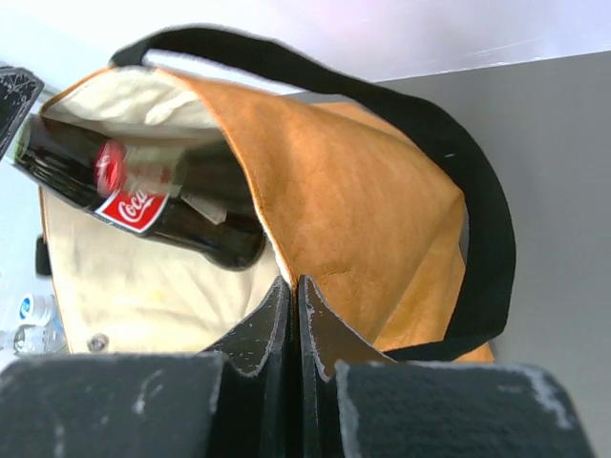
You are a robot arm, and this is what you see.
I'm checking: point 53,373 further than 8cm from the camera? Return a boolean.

False

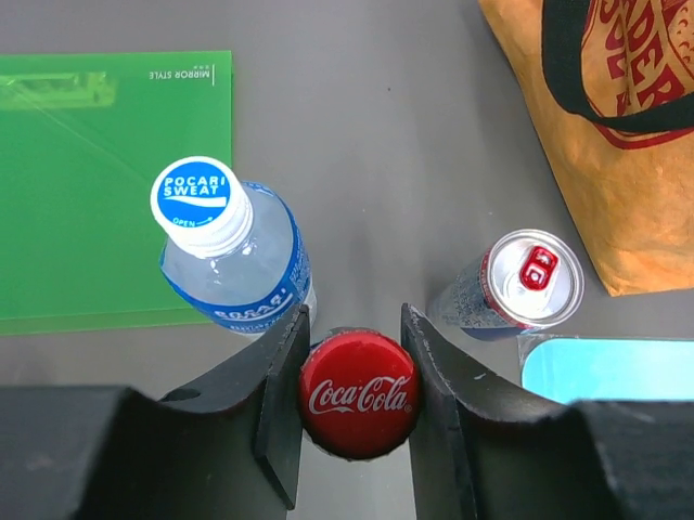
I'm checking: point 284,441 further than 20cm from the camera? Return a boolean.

False

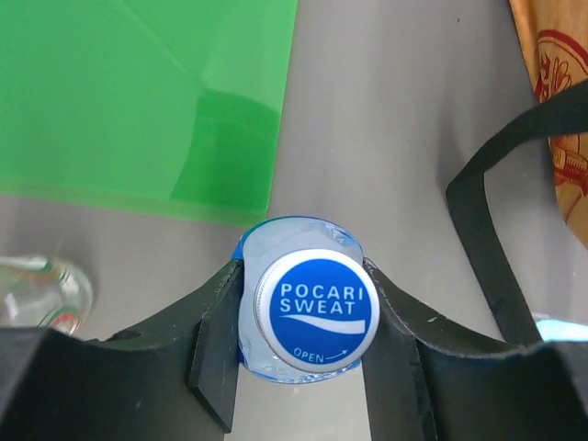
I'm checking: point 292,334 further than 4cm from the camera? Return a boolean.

True

